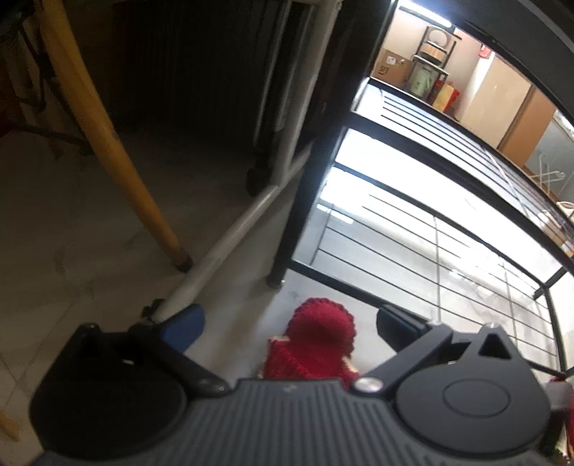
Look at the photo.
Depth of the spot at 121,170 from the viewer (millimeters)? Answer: Estimated at 206 millimeters.
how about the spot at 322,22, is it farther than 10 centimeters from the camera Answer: yes
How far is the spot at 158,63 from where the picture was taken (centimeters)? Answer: Looks like 35.5 centimeters.
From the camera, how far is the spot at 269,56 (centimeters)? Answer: Depth: 29.8 centimeters.
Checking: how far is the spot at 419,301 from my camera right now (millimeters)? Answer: About 420 millimeters.
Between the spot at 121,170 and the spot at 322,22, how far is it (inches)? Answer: Around 10.5 inches, point to point.
